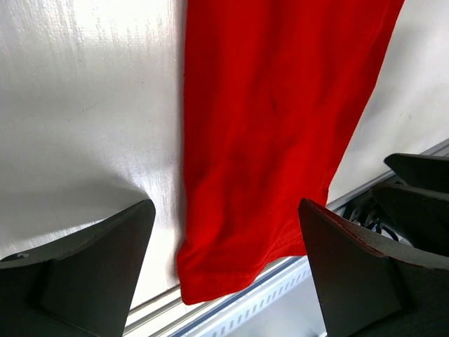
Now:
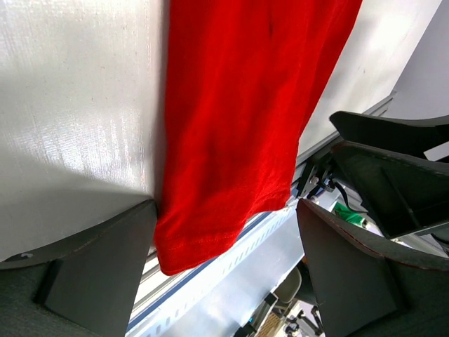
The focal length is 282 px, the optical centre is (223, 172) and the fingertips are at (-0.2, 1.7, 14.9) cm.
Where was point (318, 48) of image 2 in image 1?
[330, 110]
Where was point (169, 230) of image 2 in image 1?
[189, 264]
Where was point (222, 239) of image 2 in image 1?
[238, 278]
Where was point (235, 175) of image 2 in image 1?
[248, 223]
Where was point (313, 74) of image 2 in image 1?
[330, 134]
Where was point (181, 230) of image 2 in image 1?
[200, 265]
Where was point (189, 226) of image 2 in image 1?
[207, 263]
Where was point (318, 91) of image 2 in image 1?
[340, 145]
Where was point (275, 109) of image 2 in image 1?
[284, 167]
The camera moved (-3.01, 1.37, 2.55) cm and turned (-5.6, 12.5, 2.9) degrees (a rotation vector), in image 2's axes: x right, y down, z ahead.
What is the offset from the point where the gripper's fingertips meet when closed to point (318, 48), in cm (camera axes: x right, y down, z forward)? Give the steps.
Match in image 1: (330, 110)
Lens distortion: small
With the camera's turn undone = (330, 110) rotated by (5.6, -12.5, -2.9) degrees = (262, 81)
Parallax in x = 262 − 318 = -56 px
Pixels from centre = 262 − 223 = 39 px
Depth = (focal length × move right − pixels from centre × move ahead) ÷ parallax = (282 × (-3.01) − 39 × 2.55) ÷ (-56) = (-848.82 − 99.45) ÷ (-56) = -948.27 ÷ (-56) = 16.9 cm
Right of the camera = (x − centre x) × depth ÷ focal length = (318 − 223) × 16.9 ÷ 282 = 5.7 cm
Down from the camera = (y − centre y) × depth ÷ focal length = (48 − 172) × 16.9 ÷ 282 = -7.4 cm
Offset = (right, down, depth) − fingertips = (5.7, -7.4, 16.9) − (-0.2, 1.7, 14.9) = (5.9, -9.1, 2.0) cm
Would closing now pinch that exact spot? no
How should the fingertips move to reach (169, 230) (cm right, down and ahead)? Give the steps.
Match in image 1: (189, 264)
Lens distortion: small
With the camera's turn undone = (189, 264) rotated by (5.6, -12.5, -2.9) degrees = (130, 241)
Parallax in x = 130 − 169 = -39 px
Pixels from centre = 130 − 223 = -93 px
Depth = (focal length × move right − pixels from centre × move ahead) ÷ parallax = (282 × (-3.01) − (-93) × 2.55) ÷ (-39) = (-848.82 − (-237.15)) ÷ (-39) = -611.67 ÷ (-39) = 15.7 cm
Right of the camera = (x − centre x) × depth ÷ focal length = (169 − 223) × 15.7 ÷ 282 = -3.0 cm
Down from the camera = (y − centre y) × depth ÷ focal length = (230 − 172) × 15.7 ÷ 282 = 3.2 cm
Offset = (right, down, depth) − fingertips = (-3.0, 3.2, 15.7) − (-0.2, 1.7, 14.9) = (-2.8, 1.5, 0.8) cm
Would closing now pinch that exact spot? maybe
